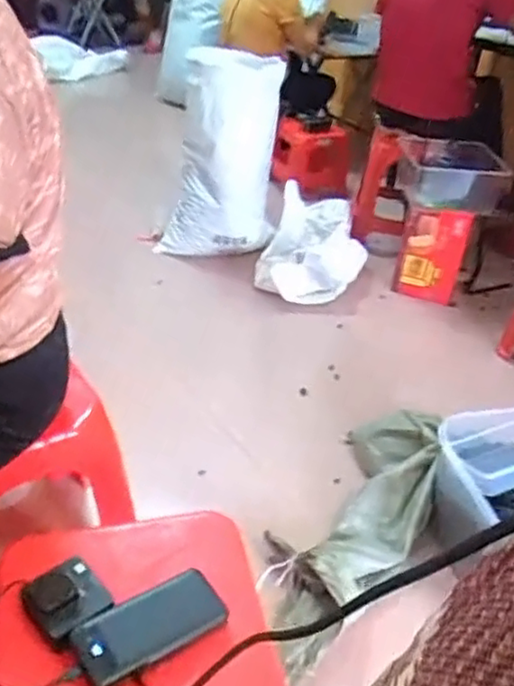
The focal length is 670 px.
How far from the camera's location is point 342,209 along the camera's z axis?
2.686m

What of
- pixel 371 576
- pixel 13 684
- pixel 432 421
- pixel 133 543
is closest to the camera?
pixel 13 684

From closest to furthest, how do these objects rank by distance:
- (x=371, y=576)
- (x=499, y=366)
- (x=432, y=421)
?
(x=371, y=576), (x=432, y=421), (x=499, y=366)

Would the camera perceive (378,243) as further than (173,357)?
Yes

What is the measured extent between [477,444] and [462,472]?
0.163 metres

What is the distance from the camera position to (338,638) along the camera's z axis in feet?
3.886

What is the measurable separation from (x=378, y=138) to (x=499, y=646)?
2264mm

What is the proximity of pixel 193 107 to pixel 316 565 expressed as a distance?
5.354 feet

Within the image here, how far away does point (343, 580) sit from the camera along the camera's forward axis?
123.9 cm

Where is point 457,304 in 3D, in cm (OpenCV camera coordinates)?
(74.3, -14.4, 246.0)

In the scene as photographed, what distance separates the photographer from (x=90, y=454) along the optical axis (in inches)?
41.01

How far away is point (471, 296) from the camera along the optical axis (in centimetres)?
249.2

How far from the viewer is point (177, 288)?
2.159m

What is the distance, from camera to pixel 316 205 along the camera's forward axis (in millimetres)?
2745

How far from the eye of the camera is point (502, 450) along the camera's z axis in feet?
4.580

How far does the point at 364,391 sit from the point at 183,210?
0.910 meters

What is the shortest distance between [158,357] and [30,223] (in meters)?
1.226

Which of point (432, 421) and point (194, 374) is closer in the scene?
point (432, 421)

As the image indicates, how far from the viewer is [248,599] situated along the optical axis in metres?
0.770

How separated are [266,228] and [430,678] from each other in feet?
7.667

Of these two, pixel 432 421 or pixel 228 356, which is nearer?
pixel 432 421

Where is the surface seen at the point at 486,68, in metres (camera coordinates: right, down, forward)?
(0.892, -1.065, 2.583)

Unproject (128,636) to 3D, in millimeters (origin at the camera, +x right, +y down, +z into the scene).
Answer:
(-130, 298, 679)
